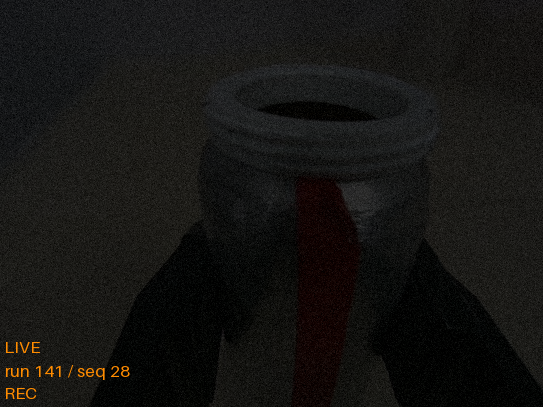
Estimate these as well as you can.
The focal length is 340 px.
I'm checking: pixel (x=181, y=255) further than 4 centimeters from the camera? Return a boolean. True
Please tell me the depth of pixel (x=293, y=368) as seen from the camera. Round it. 7 centimeters, roughly.
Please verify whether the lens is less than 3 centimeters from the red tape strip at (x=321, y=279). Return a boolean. False
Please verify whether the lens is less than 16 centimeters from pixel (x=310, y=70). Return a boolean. True
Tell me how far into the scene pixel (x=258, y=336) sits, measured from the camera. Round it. 7 centimeters or so.
